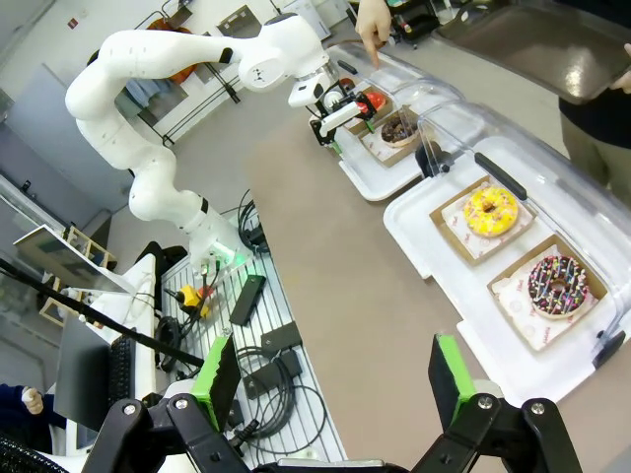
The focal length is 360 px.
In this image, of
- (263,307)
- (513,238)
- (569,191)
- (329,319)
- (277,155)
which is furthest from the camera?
(277,155)

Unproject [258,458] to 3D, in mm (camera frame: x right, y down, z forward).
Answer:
(-128, 474, 692)

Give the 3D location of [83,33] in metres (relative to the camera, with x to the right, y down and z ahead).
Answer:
(-2.500, -2.256, 2.801)

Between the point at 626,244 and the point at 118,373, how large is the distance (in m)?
1.313

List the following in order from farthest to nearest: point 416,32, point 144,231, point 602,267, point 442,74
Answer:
point 144,231 → point 416,32 → point 442,74 → point 602,267

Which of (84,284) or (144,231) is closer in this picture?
(84,284)

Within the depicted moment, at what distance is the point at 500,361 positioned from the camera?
0.440 m

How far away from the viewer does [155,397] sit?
0.858 metres

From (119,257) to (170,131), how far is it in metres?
1.580

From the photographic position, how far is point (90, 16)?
2.705 m

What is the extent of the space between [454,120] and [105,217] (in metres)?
5.081

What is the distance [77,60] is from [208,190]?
2.356 m

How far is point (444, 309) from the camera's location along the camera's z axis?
1.771 ft

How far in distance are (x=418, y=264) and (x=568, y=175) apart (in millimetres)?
282

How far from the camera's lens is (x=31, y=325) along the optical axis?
99.38 inches

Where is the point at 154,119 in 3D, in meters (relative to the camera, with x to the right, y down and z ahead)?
(-1.880, -1.445, 3.713)

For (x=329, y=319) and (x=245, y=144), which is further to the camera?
(x=245, y=144)

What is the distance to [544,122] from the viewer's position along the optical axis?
1602mm

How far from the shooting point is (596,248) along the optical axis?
297 mm

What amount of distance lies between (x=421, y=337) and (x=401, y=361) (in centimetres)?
4.8

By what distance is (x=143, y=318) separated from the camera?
1113 millimetres

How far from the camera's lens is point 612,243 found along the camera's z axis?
0.938ft

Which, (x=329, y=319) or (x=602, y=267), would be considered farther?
(x=329, y=319)
